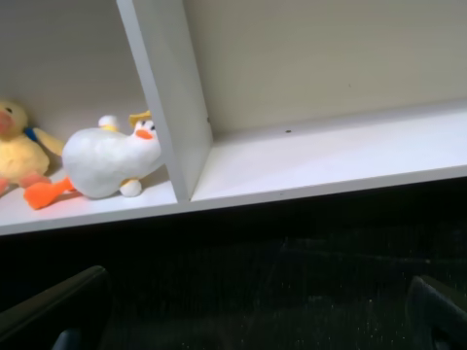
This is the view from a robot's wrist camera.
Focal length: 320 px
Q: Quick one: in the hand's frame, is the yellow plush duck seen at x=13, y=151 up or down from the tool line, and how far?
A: down 0.085 m
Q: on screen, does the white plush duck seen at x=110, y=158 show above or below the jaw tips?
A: above
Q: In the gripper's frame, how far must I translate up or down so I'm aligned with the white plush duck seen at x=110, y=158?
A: down 0.064 m
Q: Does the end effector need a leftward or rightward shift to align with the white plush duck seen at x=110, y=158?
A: left
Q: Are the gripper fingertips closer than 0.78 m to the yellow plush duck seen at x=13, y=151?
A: yes
